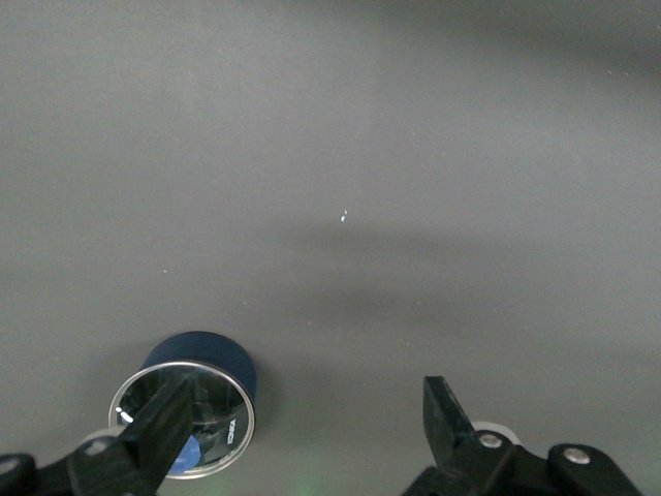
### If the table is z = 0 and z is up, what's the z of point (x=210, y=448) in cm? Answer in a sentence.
It's 8.1 cm up.

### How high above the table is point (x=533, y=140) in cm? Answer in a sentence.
Its height is 0.0 cm.

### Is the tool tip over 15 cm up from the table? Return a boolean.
True.

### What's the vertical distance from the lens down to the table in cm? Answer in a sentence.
The camera is at 50.4 cm.

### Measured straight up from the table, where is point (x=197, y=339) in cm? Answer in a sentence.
It's 1.6 cm up.

